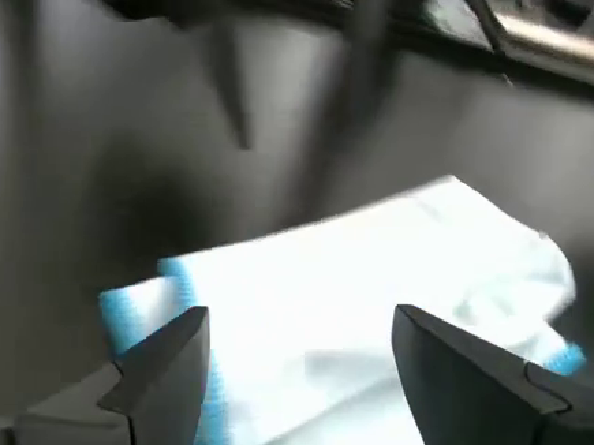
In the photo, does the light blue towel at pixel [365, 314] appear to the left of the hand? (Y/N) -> N
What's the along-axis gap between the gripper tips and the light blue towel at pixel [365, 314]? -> 2.3 in forward.
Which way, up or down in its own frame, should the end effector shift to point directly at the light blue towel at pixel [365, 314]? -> Down.
